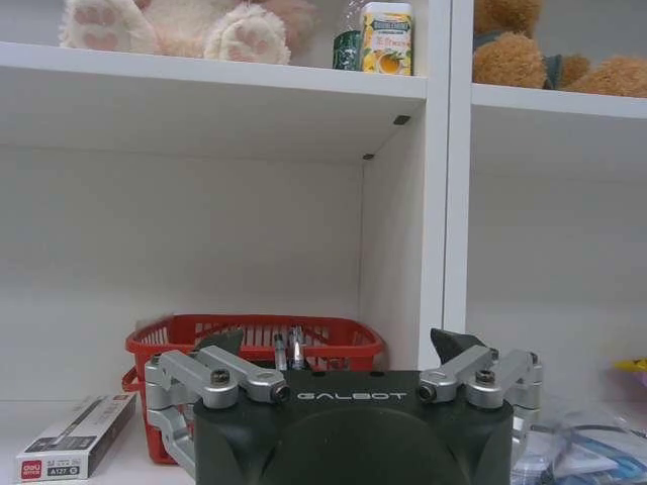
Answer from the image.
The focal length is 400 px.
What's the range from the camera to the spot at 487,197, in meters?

0.564 m

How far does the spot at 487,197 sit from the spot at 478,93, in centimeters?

27.5 cm

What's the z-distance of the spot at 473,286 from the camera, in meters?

0.561 m

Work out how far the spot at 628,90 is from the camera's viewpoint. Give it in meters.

0.370 m

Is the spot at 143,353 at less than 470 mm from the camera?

yes

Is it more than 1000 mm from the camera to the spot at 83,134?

no

